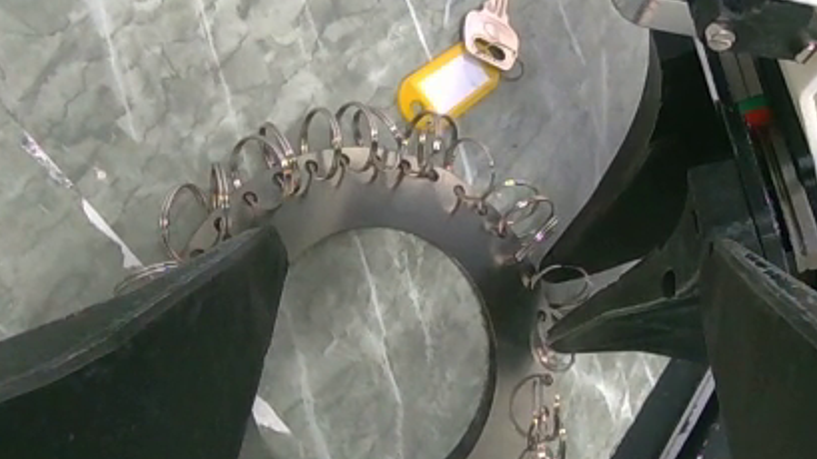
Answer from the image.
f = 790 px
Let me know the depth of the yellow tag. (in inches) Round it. 11 inches
